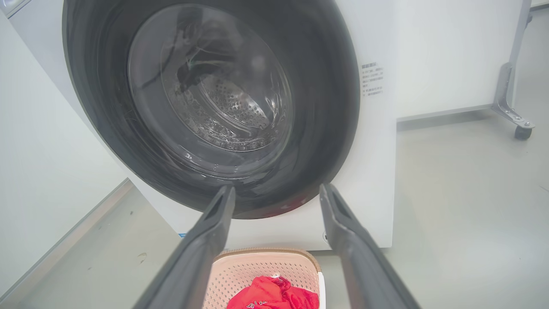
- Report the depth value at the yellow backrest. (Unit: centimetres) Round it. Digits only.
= Can't see any yellow backrest
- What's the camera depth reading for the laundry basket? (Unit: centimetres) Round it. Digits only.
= 51
